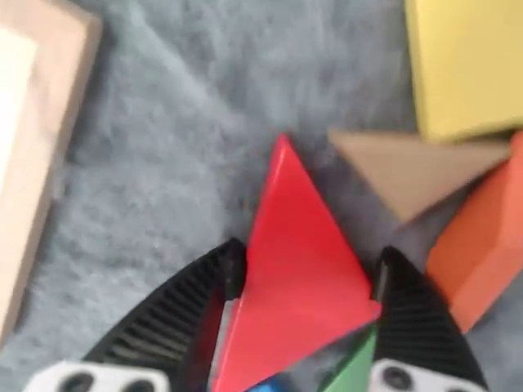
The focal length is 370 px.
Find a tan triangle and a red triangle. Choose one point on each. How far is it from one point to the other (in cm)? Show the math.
Tan triangle: pixel (408, 167), depth ≈ 9.9 cm
Red triangle: pixel (298, 302), depth ≈ 12.0 cm
Gap across the image ≈ 5.1 cm
Depth gap = 12.0 − 9.9 = 2.1 cm
Distance = √(gap across the image² + depth gap²) = √(5.1² + 2.1²) = 5.5 cm
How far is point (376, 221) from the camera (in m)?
0.113
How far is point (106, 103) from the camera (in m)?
0.100
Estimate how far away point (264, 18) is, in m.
0.089
